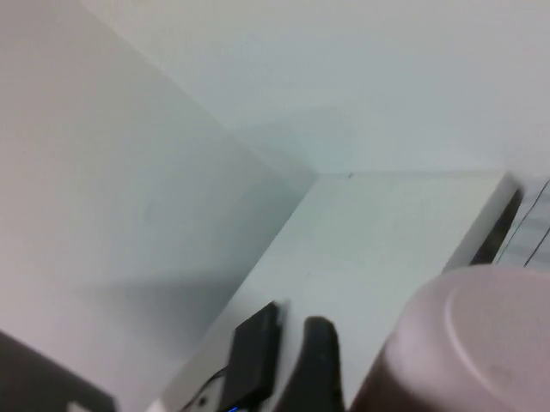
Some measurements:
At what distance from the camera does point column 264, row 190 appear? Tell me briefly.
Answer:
About 1256 millimetres from the camera.
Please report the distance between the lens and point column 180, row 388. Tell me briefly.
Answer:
It's roughly 1155 millimetres from the lens.
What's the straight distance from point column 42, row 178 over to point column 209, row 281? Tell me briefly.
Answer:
Straight line: 434 millimetres.
